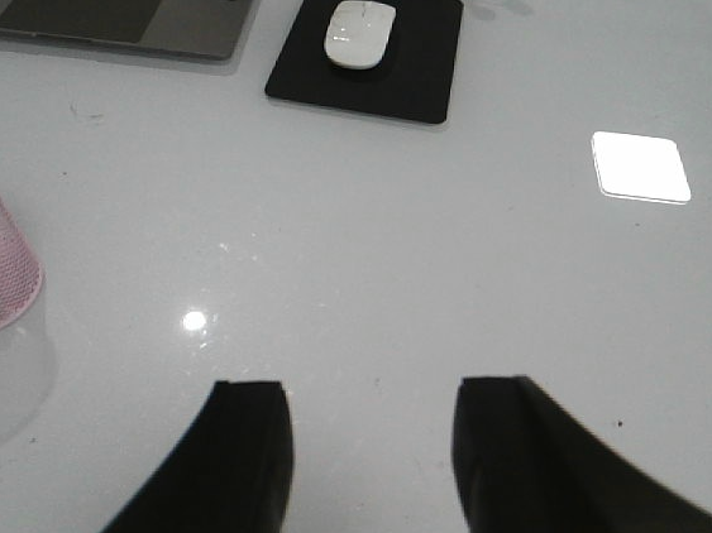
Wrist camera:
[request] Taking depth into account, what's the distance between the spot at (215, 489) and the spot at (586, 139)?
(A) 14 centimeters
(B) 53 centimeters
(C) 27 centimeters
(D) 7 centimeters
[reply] B
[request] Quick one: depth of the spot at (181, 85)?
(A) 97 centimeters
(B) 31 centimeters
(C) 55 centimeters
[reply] C
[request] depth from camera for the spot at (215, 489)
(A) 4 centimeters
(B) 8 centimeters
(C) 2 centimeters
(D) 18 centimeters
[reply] B
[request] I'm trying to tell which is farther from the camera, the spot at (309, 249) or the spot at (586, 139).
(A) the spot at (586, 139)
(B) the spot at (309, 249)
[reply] A
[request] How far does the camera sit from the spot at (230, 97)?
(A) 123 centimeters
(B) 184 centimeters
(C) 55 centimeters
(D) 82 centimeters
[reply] C
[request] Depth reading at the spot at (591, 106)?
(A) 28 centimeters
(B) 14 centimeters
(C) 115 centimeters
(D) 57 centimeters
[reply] D
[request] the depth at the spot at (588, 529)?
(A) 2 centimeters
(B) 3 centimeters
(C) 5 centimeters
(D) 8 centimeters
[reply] D
